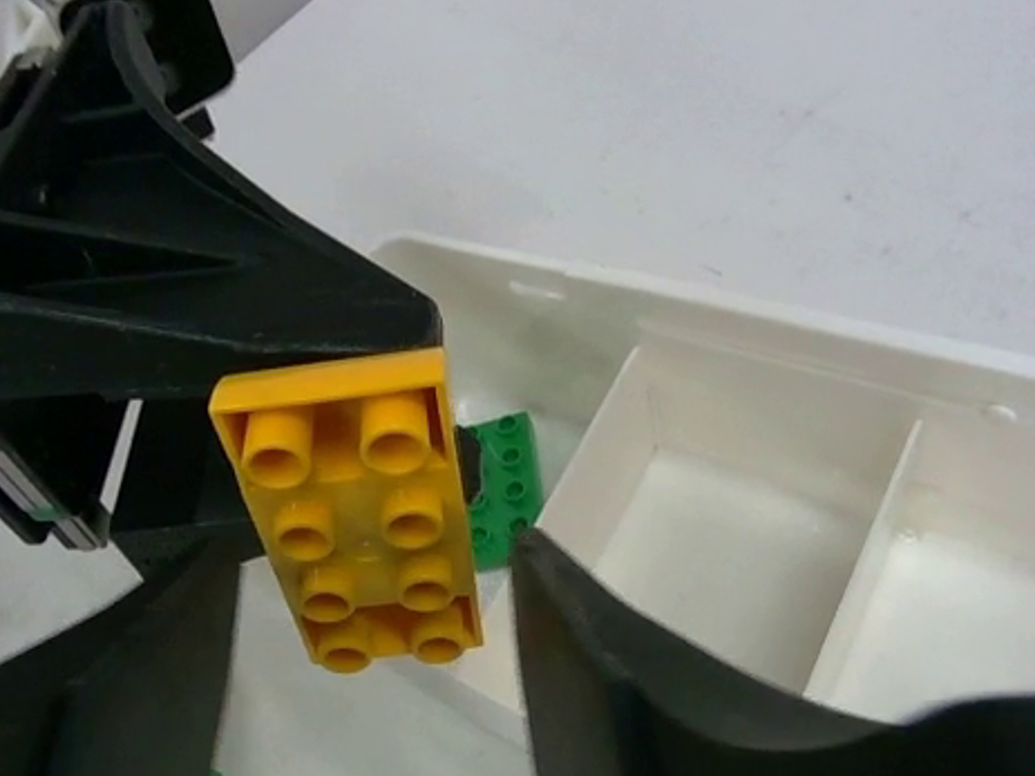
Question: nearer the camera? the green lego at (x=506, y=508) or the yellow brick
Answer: The yellow brick

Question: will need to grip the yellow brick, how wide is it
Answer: 31 mm

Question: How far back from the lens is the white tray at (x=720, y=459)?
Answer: 319 mm

